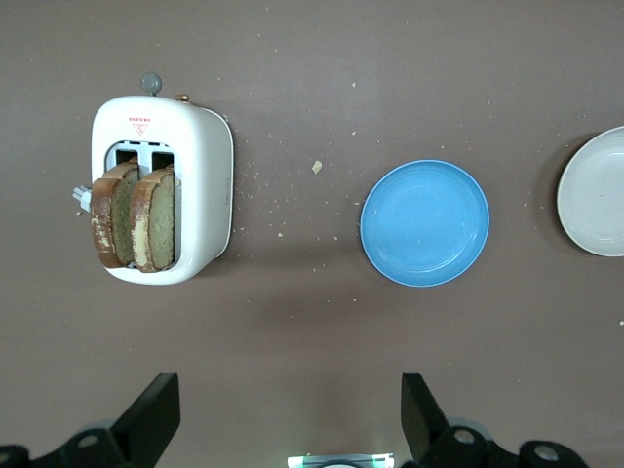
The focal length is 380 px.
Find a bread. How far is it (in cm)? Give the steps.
Position in the image: (152, 195)
Opposite edges: (152, 172), (152, 271)
Size in pixels = 271 − 172 = 99 px
Actual size ≈ 10.5 cm
Depth = focal length × actual size ÷ size in pixels = 380 × 10.5 ÷ 99 = 40.3 cm
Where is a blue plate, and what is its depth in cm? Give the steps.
Position in the image: (425, 214)
Opposite edges: (361, 223), (488, 223)
Size in pixels = 488 − 361 = 127 px
Actual size ≈ 19.6 cm
Depth = focal length × actual size ÷ size in pixels = 380 × 19.6 ÷ 127 = 58.6 cm
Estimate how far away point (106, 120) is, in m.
0.416
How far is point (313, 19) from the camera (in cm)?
54.0
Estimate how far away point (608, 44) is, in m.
0.542
